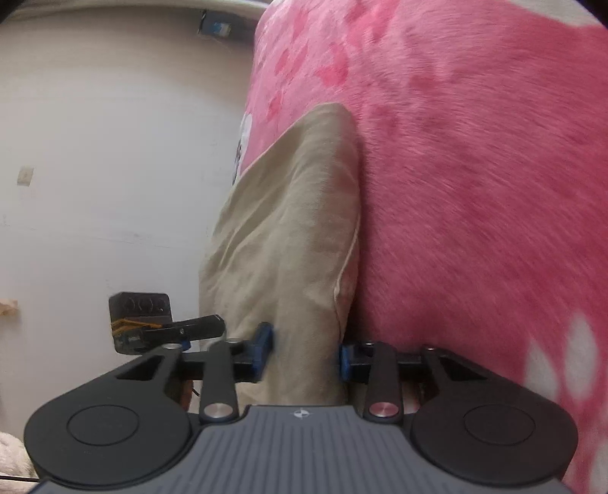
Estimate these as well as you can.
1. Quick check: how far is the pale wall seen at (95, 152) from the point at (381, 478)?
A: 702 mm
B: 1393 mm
B
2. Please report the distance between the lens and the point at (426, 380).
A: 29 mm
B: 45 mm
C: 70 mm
C
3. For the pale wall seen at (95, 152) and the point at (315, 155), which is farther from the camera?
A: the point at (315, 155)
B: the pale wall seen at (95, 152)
B
